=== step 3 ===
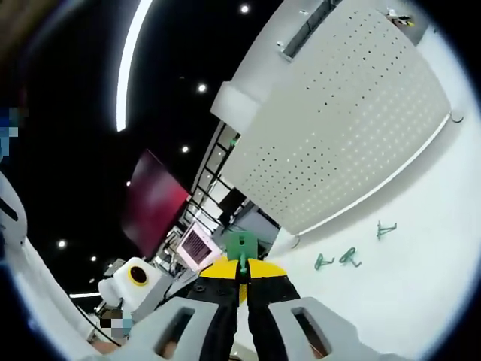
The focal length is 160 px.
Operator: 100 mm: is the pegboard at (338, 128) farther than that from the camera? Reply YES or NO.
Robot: YES
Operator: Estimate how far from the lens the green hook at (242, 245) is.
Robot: 122 mm
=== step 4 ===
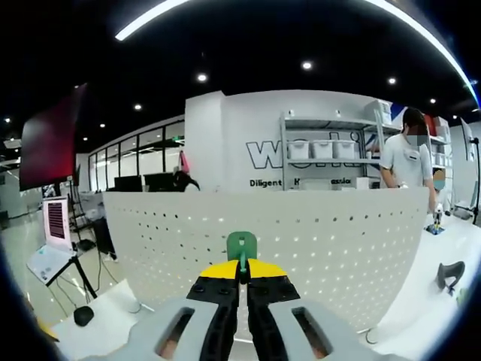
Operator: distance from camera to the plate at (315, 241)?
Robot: 190 mm
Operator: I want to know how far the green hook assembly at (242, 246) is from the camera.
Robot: 123 mm
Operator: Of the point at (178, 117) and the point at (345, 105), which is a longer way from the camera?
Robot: the point at (178, 117)
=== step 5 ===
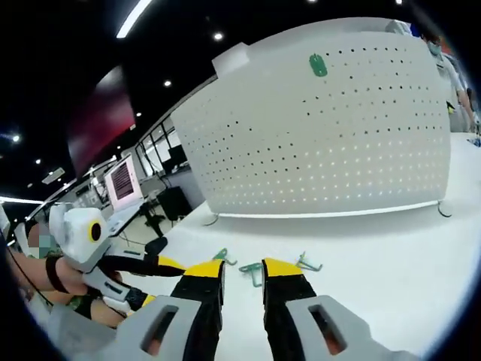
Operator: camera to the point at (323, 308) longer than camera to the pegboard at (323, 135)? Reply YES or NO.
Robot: NO
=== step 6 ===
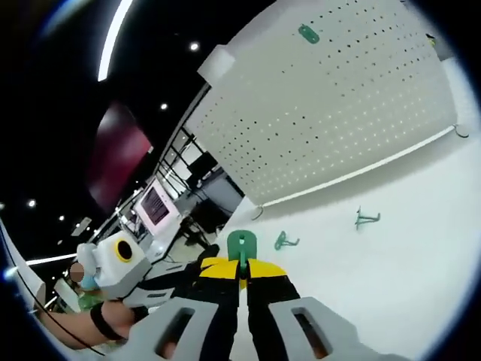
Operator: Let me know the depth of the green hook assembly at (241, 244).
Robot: 130 mm
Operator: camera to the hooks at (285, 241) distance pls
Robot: 312 mm
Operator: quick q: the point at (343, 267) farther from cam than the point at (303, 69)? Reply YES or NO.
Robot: NO
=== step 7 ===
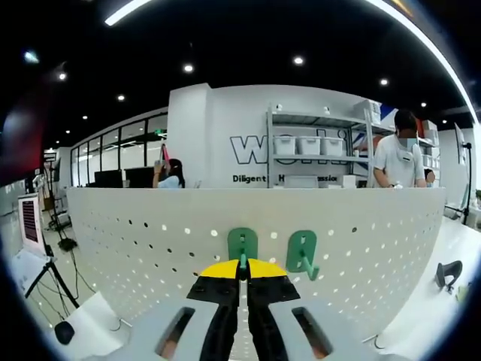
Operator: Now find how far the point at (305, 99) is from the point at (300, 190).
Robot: 2842 mm
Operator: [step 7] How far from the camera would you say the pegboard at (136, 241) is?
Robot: 146 mm
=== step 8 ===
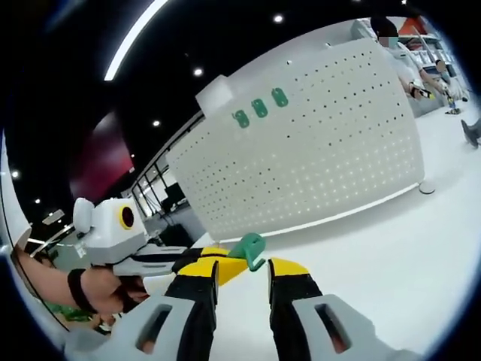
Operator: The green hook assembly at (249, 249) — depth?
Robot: 134 mm
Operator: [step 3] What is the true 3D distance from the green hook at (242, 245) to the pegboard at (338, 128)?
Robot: 333 mm
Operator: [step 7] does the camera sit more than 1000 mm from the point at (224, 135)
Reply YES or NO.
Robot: YES
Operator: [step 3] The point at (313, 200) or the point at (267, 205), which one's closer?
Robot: the point at (313, 200)
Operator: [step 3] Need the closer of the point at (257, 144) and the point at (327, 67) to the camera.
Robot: the point at (327, 67)
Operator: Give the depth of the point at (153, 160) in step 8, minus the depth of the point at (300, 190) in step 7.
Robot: 4688 mm
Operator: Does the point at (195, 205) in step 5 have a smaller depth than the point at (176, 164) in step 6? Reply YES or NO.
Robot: YES
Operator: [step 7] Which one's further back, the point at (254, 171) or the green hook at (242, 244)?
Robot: the point at (254, 171)
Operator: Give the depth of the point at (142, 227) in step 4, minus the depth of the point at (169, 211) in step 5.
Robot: -2284 mm
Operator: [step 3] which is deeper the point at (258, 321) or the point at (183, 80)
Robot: the point at (183, 80)
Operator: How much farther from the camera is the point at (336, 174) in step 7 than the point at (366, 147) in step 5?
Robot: 2094 mm
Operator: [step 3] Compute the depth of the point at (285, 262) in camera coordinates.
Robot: 483 mm
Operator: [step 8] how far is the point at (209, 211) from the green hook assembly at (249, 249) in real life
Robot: 395 mm
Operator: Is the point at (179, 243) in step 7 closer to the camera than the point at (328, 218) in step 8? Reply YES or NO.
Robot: YES
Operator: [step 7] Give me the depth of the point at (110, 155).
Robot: 3335 mm
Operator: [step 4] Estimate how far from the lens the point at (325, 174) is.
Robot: 2309 mm
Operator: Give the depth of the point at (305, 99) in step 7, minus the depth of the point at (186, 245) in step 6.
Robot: -806 mm
